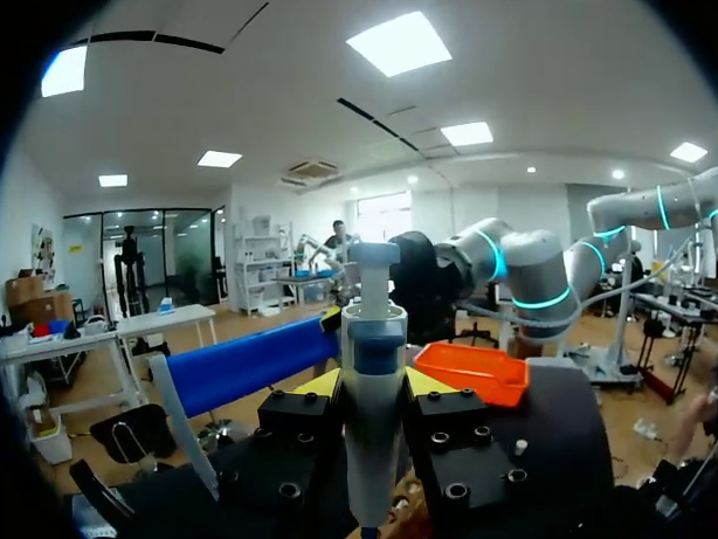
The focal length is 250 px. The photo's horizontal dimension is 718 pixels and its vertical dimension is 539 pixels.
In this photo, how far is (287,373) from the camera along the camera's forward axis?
0.992ft

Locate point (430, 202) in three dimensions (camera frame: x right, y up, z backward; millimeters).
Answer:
(1632, 1537, -5384)

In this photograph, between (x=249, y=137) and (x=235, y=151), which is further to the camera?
(x=235, y=151)

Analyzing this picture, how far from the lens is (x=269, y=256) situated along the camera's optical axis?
476.4 cm

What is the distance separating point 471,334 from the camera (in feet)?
8.638

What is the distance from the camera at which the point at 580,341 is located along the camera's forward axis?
6.715ft

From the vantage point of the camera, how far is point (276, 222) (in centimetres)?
500.7

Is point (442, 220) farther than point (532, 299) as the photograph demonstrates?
Yes

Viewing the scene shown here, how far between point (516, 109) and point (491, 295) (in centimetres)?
212.5

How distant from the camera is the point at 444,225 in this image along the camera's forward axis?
5223 millimetres

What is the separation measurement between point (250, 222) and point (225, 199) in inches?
33.22

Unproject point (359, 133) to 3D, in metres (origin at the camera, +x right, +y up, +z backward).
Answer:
(-0.009, 1.742, -2.851)

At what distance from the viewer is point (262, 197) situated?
187.04 inches

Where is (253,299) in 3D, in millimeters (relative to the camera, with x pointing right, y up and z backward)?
(-1992, -558, -4350)

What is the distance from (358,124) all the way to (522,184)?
3.733 meters

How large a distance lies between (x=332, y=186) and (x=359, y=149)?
164.5 cm

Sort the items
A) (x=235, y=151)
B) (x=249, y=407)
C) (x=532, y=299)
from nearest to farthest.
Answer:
(x=532, y=299) → (x=249, y=407) → (x=235, y=151)

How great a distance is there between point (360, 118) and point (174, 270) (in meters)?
4.880

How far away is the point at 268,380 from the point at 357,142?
134.24 inches

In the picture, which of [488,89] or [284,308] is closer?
[488,89]

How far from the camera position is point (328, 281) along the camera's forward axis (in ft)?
10.993

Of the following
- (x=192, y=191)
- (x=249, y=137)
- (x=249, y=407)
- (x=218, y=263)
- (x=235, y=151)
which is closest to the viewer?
(x=249, y=407)

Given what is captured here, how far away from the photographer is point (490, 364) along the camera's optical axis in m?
0.588
